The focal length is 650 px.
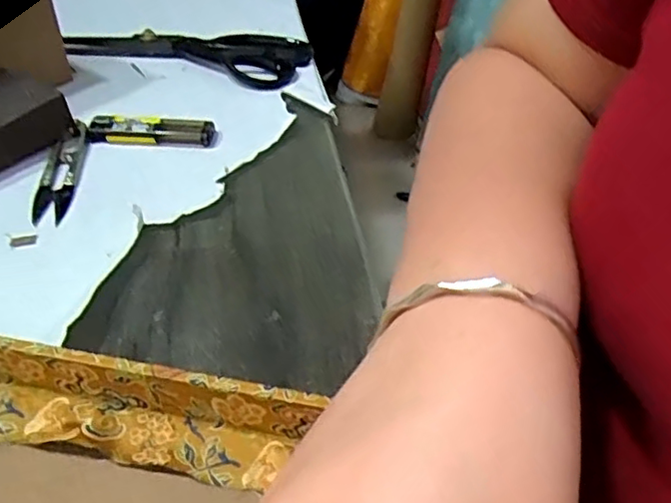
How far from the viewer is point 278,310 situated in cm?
32.3

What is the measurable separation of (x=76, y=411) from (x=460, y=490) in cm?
17.9

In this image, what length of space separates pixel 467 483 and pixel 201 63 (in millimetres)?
420

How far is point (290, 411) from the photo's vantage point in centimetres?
25.3

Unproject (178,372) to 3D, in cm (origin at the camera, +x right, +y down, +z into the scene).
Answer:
(-6.2, 4.8, 25.6)

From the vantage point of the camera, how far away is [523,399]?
169 millimetres

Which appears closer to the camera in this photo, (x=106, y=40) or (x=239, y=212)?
(x=239, y=212)

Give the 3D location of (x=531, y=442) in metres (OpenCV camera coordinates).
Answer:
(0.050, 0.048, 0.164)

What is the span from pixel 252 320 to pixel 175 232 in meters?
0.080

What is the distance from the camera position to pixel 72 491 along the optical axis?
24.9 cm

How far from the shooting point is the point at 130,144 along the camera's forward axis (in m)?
0.424

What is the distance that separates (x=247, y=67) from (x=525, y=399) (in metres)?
0.383

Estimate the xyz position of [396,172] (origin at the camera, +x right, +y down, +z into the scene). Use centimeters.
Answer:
(14.5, -18.8, 153.5)

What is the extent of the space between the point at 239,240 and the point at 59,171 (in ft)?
0.425

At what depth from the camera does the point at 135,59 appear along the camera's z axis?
0.512 m

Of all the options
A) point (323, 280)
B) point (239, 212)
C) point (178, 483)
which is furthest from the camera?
point (239, 212)

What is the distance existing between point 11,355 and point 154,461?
0.075 meters

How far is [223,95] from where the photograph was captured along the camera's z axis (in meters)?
0.477

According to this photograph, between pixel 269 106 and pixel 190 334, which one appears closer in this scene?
pixel 190 334

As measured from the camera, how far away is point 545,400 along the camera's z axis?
0.557 feet

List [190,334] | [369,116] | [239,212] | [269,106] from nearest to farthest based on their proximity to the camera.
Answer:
[190,334], [239,212], [269,106], [369,116]

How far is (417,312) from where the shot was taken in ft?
0.652

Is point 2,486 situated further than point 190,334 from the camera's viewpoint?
No
